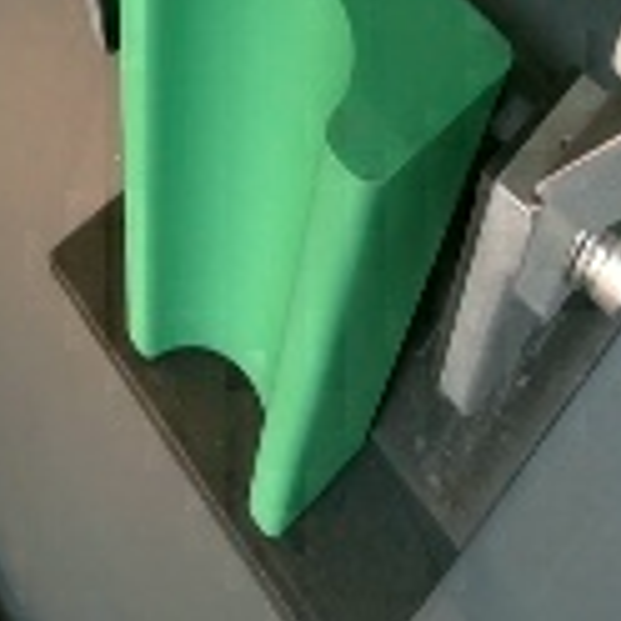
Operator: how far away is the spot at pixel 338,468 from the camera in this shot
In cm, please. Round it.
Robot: About 19 cm from the camera.
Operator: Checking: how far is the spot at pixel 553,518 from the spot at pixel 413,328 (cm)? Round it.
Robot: It's about 5 cm.
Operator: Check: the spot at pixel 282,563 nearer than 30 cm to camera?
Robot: Yes.
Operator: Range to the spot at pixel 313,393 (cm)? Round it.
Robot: 15 cm from the camera.
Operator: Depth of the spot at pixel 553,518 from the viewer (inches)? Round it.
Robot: Around 8 in.
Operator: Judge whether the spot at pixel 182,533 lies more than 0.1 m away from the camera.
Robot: Yes.
